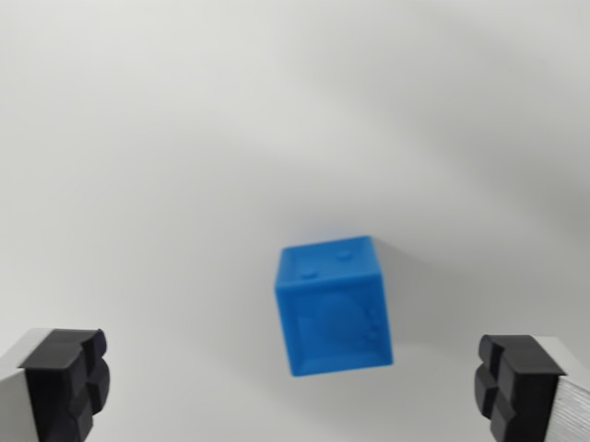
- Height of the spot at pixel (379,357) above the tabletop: 0.05 metres
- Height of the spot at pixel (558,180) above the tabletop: 0.00 metres
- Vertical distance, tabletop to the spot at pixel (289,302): 0.05 metres
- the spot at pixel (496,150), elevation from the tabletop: 0.00 metres
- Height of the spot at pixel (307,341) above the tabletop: 0.05 metres
